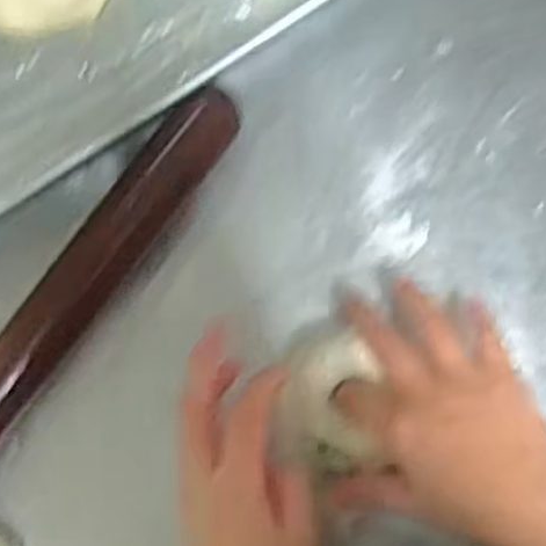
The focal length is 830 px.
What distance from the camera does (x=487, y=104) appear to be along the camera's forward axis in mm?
546

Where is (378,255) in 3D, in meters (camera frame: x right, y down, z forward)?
(0.067, -0.010, 0.532)

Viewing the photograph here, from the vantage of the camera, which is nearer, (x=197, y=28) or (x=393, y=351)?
(x=393, y=351)

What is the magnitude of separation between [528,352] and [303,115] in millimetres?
205

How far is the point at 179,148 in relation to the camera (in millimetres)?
524

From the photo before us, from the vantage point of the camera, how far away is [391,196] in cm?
53.7

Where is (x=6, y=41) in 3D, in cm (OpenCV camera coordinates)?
(-16.7, -14.3, 54.1)

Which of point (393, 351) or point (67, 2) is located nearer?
point (393, 351)

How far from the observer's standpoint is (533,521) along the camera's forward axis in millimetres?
378

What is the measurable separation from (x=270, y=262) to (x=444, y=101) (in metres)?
0.151

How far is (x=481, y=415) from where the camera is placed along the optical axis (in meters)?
0.412

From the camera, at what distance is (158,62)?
0.538 meters

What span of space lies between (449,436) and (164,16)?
32.6cm

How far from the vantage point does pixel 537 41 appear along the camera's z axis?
55.0 cm

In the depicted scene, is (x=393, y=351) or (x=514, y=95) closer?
(x=393, y=351)

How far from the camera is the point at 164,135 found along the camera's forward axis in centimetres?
52.3

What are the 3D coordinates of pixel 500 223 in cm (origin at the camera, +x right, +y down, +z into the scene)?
(14.4, -3.0, 53.3)

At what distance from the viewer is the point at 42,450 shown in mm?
506

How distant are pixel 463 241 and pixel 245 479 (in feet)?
0.734

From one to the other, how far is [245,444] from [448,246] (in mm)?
205

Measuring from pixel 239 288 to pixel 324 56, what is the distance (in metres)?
0.154
